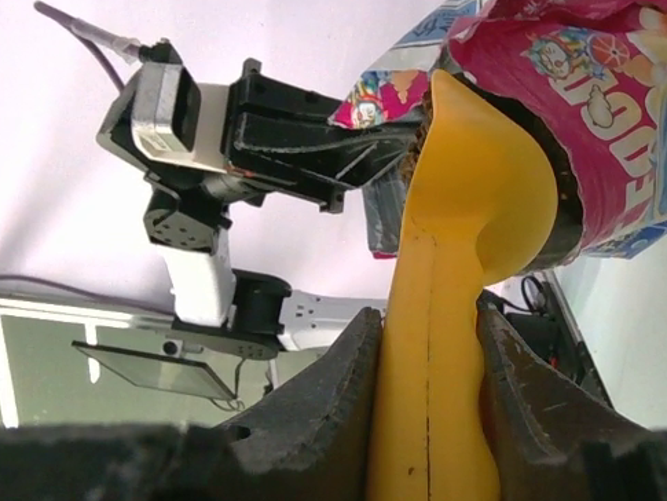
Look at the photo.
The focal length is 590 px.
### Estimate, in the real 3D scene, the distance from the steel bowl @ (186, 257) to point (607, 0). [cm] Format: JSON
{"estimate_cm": null}

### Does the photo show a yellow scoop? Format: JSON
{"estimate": true}

